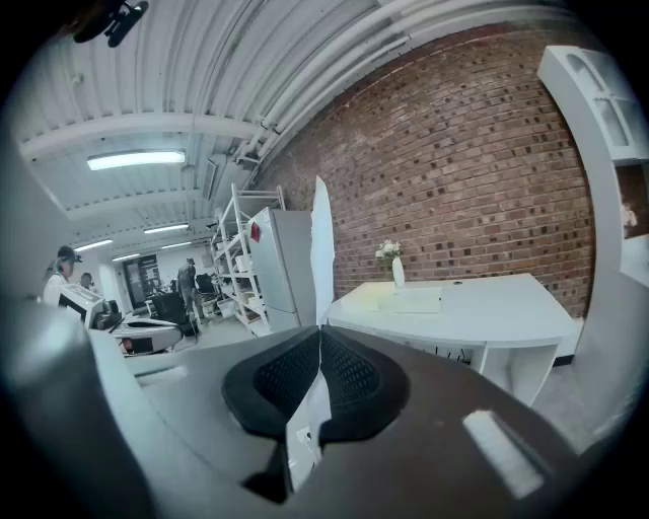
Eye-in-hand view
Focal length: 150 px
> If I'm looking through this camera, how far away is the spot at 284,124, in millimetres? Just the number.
1332
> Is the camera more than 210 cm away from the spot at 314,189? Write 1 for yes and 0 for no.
0
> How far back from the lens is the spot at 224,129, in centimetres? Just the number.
135.5
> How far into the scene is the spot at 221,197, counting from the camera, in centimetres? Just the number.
277.4
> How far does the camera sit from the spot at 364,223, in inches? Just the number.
49.4
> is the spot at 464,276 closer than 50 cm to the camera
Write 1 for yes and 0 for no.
0
